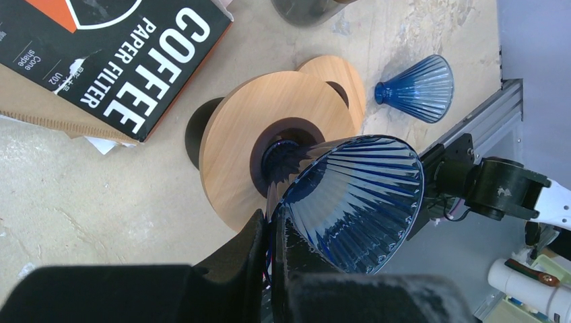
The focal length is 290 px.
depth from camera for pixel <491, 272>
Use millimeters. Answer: Its depth is about 717 millimeters.
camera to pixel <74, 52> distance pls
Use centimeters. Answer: About 19.8 centimeters from the camera.
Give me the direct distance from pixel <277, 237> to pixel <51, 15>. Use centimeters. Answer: About 21.4 centimeters apart.
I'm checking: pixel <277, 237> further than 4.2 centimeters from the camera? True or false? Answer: True
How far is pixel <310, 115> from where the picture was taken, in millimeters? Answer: Estimated at 200 millimeters.
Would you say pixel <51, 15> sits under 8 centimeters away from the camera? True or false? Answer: False
